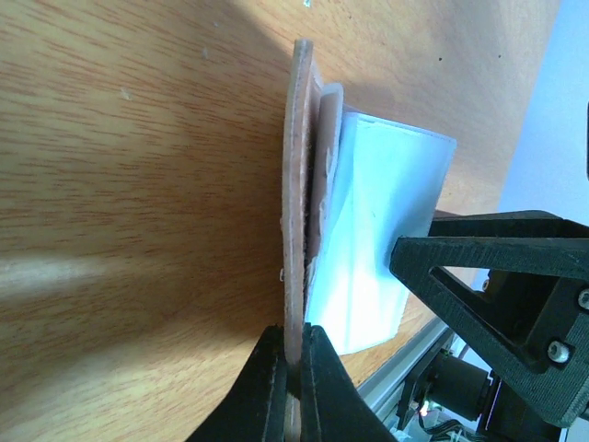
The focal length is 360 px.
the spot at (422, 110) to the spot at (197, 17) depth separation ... 5 in
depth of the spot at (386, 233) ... 6 in
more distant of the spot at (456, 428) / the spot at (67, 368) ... the spot at (456, 428)
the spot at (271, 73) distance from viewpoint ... 4 in
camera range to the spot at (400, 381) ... 14 in
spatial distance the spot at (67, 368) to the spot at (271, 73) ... 4 in
